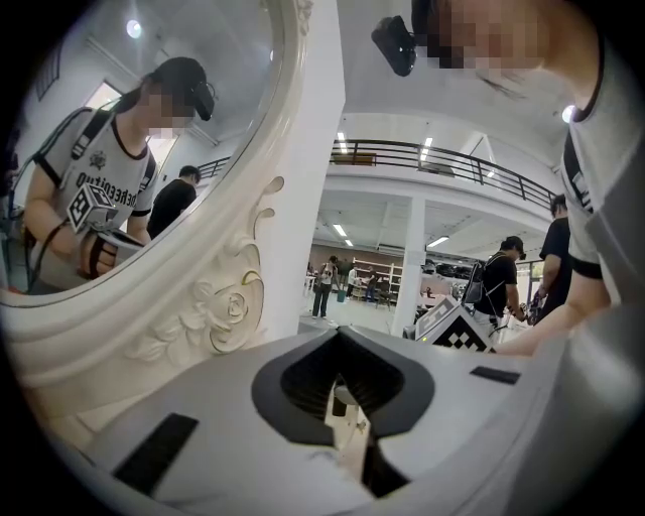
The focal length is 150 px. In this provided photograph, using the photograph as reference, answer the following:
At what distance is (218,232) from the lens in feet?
0.512

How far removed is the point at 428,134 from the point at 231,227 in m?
3.778

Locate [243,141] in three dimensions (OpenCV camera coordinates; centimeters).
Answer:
(-13.5, -17.9, 18.8)

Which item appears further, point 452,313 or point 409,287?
point 409,287

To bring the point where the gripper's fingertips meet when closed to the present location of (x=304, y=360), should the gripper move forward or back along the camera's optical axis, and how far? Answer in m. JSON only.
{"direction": "back", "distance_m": 0.045}

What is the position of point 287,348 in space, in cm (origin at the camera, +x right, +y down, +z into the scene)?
(-2.2, 5.0, 7.2)

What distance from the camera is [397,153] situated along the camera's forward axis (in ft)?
8.752

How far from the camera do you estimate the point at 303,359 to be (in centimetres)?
6.5

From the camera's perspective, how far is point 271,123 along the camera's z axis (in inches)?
7.55

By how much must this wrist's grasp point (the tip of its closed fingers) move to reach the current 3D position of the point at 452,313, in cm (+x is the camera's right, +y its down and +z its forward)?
(11.7, 0.7, 1.3)

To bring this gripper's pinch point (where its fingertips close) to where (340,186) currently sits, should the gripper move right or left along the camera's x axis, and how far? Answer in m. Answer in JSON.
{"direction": "right", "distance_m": 0.200}

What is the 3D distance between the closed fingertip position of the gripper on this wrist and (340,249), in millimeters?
4635

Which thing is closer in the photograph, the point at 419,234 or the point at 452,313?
the point at 452,313

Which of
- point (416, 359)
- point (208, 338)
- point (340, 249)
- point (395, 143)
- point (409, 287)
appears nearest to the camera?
point (416, 359)

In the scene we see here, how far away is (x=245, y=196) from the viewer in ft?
0.601

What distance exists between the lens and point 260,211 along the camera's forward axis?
0.747 ft

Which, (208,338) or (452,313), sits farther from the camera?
(208,338)

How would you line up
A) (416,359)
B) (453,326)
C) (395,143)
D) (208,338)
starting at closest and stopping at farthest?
(416,359) < (453,326) < (208,338) < (395,143)

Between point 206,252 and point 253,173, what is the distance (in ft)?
0.406

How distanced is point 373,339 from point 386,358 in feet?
0.071

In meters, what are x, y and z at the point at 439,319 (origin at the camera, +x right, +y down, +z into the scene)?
(0.118, 0.070, 0.133)

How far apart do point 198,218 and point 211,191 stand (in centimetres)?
4.5

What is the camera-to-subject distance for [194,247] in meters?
0.129

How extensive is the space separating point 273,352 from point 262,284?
0.210 metres

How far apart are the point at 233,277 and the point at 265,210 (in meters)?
0.119

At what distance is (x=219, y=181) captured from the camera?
16.5 cm

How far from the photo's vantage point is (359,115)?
231.2 centimetres
